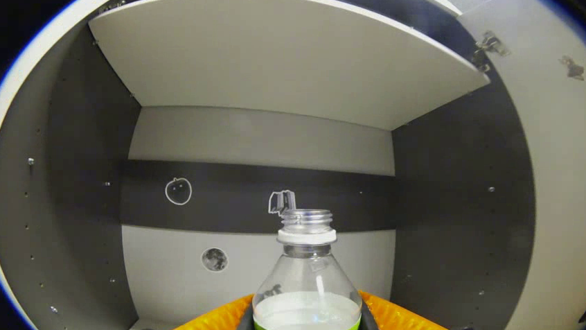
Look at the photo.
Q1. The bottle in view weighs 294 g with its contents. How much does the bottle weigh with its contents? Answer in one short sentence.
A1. The bottle weighs 294 g with its contents.

Q2. distance camera pixel (x=202, y=181)
In centimetres, please.
A2. 32.2cm

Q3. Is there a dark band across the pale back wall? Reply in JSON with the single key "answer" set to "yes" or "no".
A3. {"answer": "yes"}

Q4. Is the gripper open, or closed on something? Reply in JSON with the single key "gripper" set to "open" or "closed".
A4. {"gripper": "closed"}

Q5. Which object has the greater depth, pixel (x=156, y=252) or pixel (x=371, y=312)?
A5. pixel (x=156, y=252)

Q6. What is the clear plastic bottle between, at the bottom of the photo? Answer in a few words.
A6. the orange gripper fingers

Q7. Is the bottle at (x=307, y=326) set back farther from the camera than the spot at (x=279, y=55)?
A7. no

